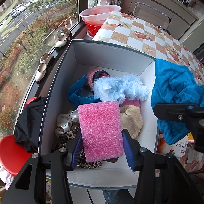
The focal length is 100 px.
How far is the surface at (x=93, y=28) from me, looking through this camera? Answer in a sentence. The camera is 734 mm from the surface at (x=93, y=28).
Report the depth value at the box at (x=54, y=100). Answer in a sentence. That's 168 mm.
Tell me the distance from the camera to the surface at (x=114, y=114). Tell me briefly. About 104 mm.
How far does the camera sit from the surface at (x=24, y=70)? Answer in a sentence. The camera is 1297 mm from the surface at (x=24, y=70).
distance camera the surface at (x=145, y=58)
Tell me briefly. Roughly 201 mm from the viewpoint.
